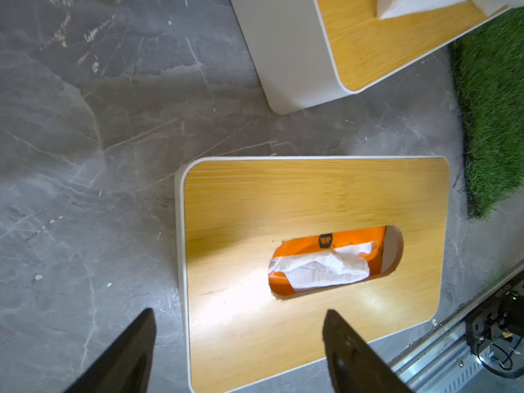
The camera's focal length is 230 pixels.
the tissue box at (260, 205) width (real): 12.6 cm
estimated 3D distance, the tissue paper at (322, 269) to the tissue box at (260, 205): 6.0 cm
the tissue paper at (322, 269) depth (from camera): 14.8 cm
